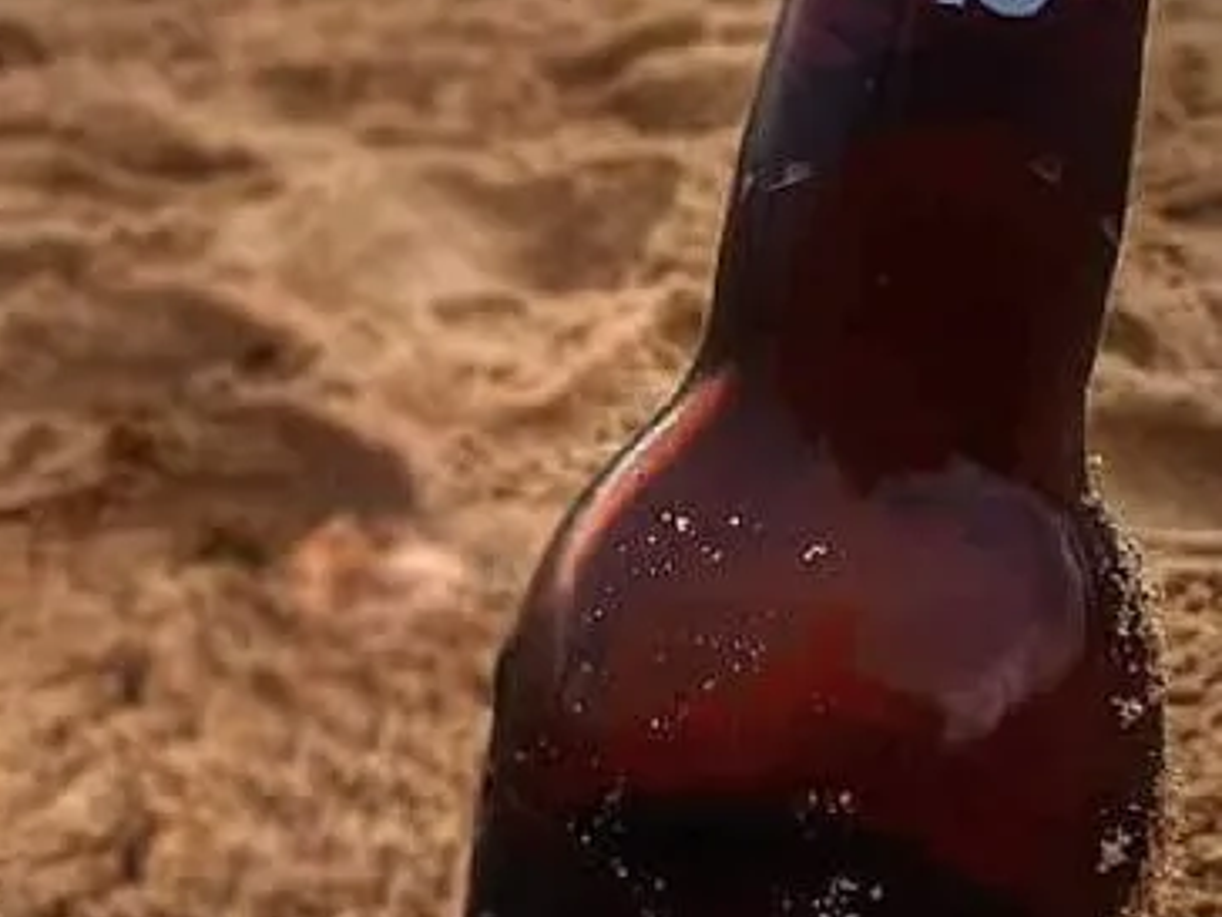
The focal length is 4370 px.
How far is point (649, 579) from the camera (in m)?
0.42
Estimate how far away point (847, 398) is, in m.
0.42
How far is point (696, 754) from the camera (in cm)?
41.1
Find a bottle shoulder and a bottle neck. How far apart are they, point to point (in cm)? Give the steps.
Bottle shoulder: pixel (824, 606), depth ≈ 41.5 cm
Bottle neck: pixel (958, 75), depth ≈ 40.8 cm
Gap across the image ≈ 5.1 cm
Depth gap = 41.5 - 40.8 = 0.7 cm
Total distance = √(gap across the image² + depth gap²) = √(5.1² + 0.7²) = 5.1 cm
